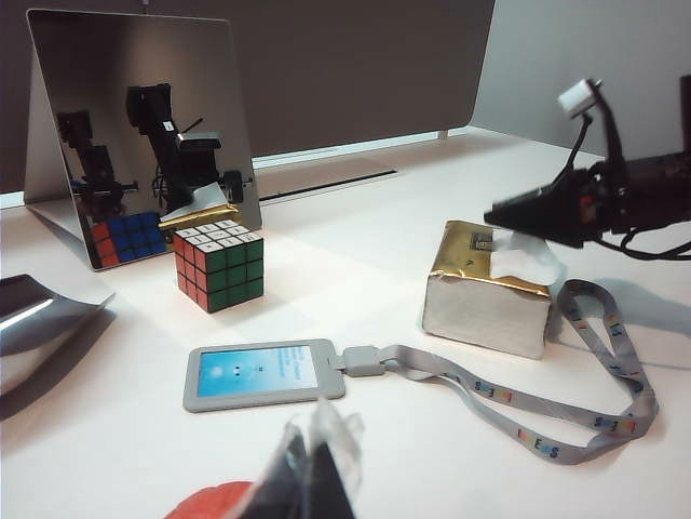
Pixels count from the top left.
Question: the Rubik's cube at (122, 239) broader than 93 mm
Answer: No.

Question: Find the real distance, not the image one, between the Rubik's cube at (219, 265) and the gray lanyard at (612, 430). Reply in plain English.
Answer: Roughly 318 mm.

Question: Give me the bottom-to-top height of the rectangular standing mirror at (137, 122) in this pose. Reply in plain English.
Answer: It stands 218 mm high.

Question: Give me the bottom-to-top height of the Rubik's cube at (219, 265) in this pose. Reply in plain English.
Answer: It stands 58 mm high.

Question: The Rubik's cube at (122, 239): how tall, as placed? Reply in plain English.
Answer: I'd say 37 mm.

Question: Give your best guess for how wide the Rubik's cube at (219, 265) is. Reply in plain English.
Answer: Approximately 77 mm.

